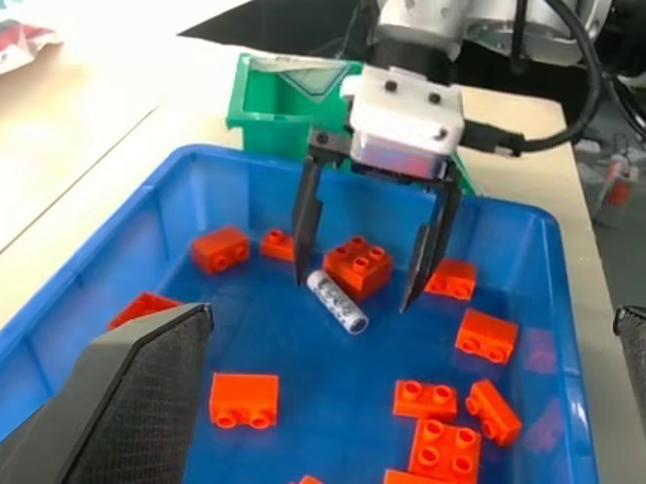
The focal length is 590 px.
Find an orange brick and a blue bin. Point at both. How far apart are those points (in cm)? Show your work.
Orange brick: pixel (486, 403), depth: about 27.9 cm
Blue bin: pixel (339, 435), depth: about 27.3 cm
Gap in the image plane: about 7.0 cm
Depth gap = 27.9 - 27.3 = 0.6 cm
Distance = sqrt(gap in the image plane^2 + depth gap^2) = sqrt(7.0^2 + 0.6^2) = 7.0 cm
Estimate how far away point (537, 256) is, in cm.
32.9
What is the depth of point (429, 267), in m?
0.314
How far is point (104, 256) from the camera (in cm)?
27.8
